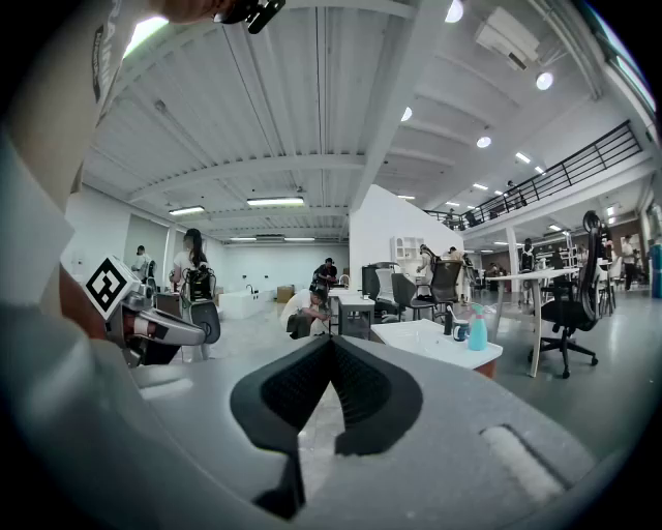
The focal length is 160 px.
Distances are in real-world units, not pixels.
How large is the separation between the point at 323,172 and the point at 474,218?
6855mm

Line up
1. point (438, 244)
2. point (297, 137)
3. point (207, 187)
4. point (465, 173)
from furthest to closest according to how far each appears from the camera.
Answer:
1. point (465, 173)
2. point (438, 244)
3. point (207, 187)
4. point (297, 137)

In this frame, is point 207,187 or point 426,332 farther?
point 207,187

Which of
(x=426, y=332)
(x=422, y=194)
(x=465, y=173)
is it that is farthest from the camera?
(x=422, y=194)

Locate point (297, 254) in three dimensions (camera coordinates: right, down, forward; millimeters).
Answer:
(-1170, -225, 5303)

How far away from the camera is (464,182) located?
5.187 metres

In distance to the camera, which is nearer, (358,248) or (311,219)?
(358,248)

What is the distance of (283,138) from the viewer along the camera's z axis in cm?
167.4

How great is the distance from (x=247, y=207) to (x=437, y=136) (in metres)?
6.964

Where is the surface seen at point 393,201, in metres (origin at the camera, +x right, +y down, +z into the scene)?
(1.826, -1.743, 4.263)

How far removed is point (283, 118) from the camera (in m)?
1.379

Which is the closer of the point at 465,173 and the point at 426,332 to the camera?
the point at 426,332

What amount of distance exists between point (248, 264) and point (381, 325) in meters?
5.315

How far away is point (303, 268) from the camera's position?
526.4 cm

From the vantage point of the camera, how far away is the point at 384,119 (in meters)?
1.165

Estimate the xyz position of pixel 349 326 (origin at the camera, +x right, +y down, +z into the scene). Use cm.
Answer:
(23.4, 87.1, 196.8)

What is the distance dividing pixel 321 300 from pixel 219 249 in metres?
4.860

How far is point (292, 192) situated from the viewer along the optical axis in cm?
307.0

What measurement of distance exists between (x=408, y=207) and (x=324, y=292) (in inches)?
144.76

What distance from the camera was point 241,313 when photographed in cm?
342.0

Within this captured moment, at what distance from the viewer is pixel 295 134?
164.4 cm

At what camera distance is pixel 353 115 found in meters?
1.387

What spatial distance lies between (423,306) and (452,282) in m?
0.677
